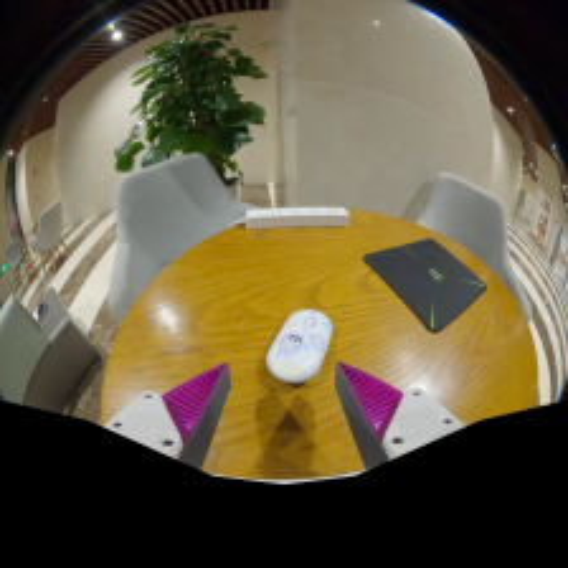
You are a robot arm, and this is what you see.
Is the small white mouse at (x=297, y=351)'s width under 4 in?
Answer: yes
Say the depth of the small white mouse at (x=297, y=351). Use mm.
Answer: 234 mm
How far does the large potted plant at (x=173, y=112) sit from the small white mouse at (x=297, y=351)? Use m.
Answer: 1.410 m
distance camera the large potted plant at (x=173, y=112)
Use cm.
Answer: 86.7 cm
